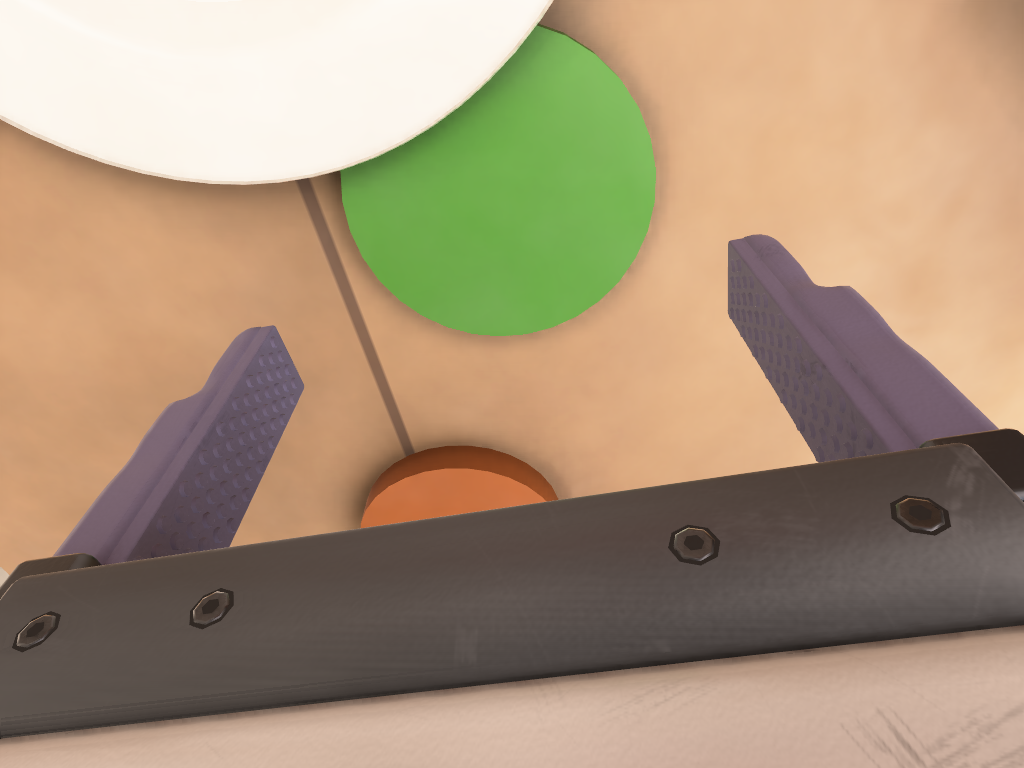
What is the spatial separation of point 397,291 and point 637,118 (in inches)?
3.62

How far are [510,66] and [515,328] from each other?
0.269ft

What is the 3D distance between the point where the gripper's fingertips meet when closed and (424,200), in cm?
5.8

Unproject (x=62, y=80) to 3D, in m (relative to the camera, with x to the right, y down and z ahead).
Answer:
(-0.119, -0.080, 0.160)

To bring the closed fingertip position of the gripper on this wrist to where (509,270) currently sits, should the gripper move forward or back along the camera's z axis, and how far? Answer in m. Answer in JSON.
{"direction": "forward", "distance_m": 0.048}

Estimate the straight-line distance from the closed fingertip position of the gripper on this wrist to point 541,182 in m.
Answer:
0.056

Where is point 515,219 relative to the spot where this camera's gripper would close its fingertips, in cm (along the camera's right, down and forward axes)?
(0.4, -3.5, 3.8)

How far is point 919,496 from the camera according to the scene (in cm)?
5.8

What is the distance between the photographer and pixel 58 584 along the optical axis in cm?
7.2

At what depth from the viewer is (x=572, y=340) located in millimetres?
226

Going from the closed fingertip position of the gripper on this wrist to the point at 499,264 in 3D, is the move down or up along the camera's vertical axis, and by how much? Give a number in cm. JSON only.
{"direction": "up", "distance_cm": 2.3}

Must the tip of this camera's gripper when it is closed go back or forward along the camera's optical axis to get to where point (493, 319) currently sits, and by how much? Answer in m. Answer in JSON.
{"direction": "forward", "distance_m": 0.058}

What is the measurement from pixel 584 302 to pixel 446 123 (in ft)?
0.236

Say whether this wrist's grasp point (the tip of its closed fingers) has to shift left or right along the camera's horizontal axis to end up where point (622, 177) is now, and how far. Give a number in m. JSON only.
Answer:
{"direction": "right", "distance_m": 0.036}

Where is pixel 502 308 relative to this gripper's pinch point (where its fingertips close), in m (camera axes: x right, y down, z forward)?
(0.000, -0.009, 0.056)

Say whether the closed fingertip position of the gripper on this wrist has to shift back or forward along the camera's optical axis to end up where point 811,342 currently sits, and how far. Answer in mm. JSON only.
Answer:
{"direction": "back", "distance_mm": 49}

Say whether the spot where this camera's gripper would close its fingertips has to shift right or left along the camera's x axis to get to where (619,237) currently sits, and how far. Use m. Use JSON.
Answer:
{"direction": "right", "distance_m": 0.037}

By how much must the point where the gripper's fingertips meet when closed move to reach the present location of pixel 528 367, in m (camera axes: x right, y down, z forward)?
(0.009, 0.010, 0.081)

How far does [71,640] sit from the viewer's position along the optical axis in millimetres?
65

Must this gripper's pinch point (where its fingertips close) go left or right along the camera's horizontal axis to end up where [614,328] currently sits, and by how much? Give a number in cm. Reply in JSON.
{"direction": "right", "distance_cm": 4.1}
